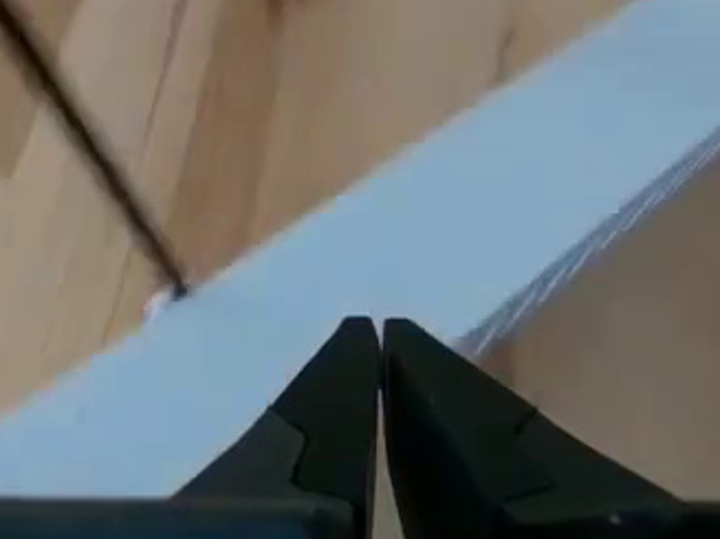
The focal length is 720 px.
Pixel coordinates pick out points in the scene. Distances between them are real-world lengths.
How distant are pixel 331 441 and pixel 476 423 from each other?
0.049 ft

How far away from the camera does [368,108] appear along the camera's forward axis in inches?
10.66

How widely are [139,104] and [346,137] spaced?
0.079 m

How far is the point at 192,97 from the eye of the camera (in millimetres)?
266

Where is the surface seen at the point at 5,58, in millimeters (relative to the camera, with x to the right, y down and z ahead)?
(-140, -83, 267)

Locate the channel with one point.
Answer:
(481, 203)

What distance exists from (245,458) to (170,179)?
19.8 cm

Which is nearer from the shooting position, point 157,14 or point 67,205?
point 67,205

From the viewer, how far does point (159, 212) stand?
0.240m

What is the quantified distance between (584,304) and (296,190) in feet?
0.340

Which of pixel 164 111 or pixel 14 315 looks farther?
pixel 164 111

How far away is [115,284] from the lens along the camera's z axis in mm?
226

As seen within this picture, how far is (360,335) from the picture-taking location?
0.098m

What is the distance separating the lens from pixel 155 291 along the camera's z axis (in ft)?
0.741

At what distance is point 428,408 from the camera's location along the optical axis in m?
0.078

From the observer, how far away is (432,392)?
0.264 feet

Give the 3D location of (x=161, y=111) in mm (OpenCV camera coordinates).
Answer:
(-75, -60, 262)

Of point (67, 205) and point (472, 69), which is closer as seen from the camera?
point (67, 205)
